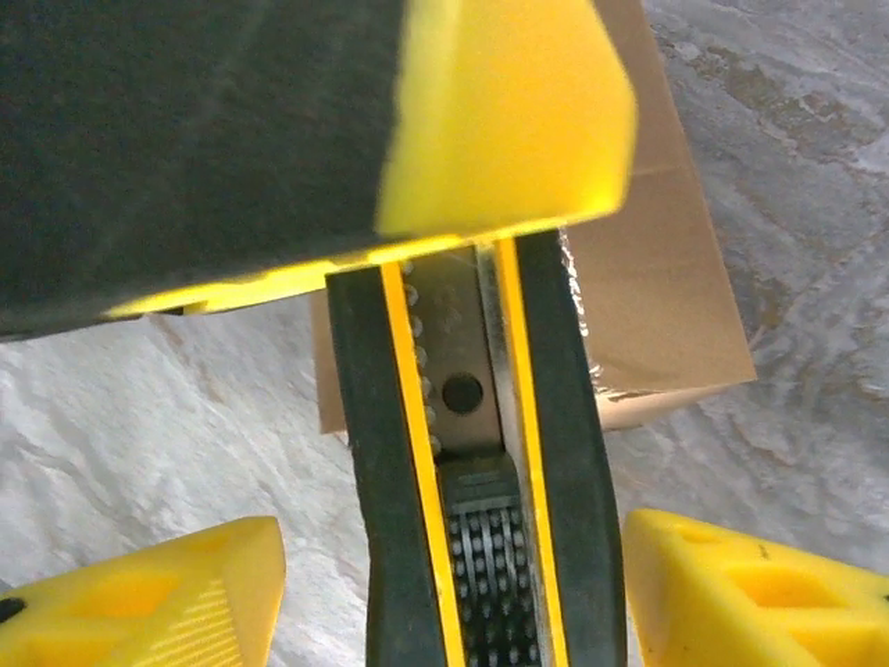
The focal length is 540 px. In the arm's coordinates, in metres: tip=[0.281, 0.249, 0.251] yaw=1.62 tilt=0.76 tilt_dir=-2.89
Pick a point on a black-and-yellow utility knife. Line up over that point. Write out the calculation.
Black-and-yellow utility knife: pixel (466, 487)
Going straight down, the gripper lands at: (452, 539)
Offset right in the image ≈ 0.005 m
Offset up in the image ≈ 0.009 m
Image right, in the arm's axes = (cos(yaw), sin(yaw)) = (cos(1.62), sin(1.62)) = (-0.049, 0.999)
Image up, in the arm's axes = (-sin(yaw), cos(yaw)) = (-0.999, -0.049)
Move = offset right × image right + offset up × image up = 0.005 × (-0.049, 0.999) + 0.009 × (-0.999, -0.049) = (-0.009, 0.005) m
Goal = tip + move = (0.281, 0.249) + (-0.009, 0.005) = (0.272, 0.254) m
Length of the move = √((-0.009)² + 0.005²) = 0.010 m
Lined up before the move (within 0.02 m)? 0.010 < 0.02, so yes
